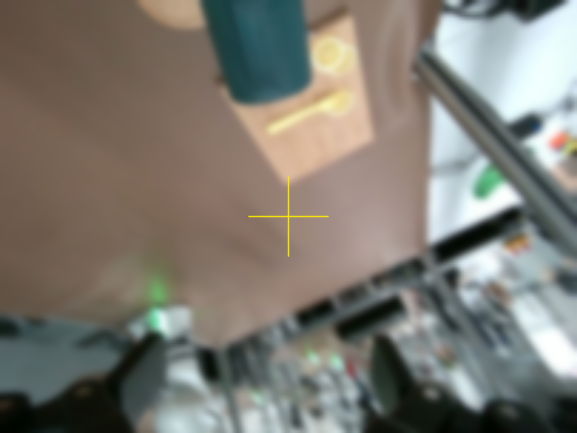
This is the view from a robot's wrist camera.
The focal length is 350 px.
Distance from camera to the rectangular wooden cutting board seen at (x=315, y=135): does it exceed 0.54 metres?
Yes.

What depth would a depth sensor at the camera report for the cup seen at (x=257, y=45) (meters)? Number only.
0.243

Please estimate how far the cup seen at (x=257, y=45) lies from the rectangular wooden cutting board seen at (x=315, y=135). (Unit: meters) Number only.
0.512

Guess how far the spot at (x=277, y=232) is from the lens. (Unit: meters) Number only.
1.054

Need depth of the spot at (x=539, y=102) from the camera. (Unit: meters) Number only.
1.004

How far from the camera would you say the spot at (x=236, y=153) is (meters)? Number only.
0.724

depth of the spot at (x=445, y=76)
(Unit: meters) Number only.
0.629

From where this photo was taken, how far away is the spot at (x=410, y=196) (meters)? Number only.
1.182

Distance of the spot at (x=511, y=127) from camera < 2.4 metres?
Yes.

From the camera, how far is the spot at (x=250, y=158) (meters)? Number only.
0.752

